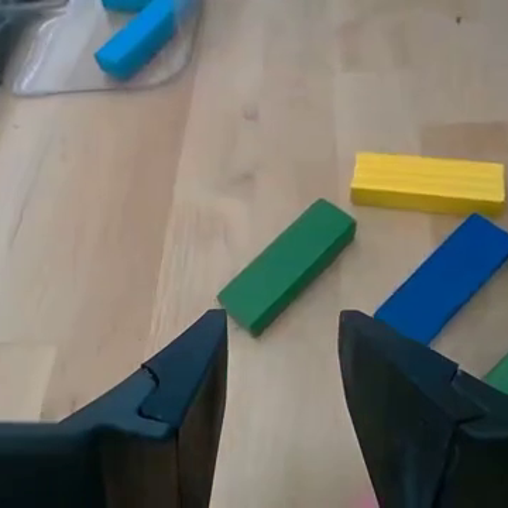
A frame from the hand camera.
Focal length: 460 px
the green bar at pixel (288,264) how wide roughly 0.027 m
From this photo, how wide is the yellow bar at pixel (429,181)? roughly 0.028 m
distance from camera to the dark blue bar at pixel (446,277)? roughly 0.203 m
